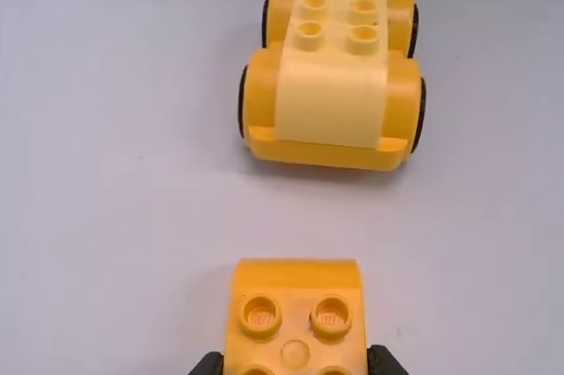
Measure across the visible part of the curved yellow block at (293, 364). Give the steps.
True size ≈ 3.0 cm
Opposite edges: (224, 364), (366, 364)
Size in the image = 366 - 224 = 142 px
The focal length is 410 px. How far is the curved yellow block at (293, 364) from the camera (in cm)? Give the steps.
Distance = focal length · true size / size in the image = 410 · 3.0 / 142 = 8.7 cm
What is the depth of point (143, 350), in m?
0.111
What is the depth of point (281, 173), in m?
0.146
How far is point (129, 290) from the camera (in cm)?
12.1
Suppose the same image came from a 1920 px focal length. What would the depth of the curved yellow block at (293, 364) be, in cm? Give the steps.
Distance = focal length · true size / size in the image = 1920 · 3.0 / 142 = 40.6 cm
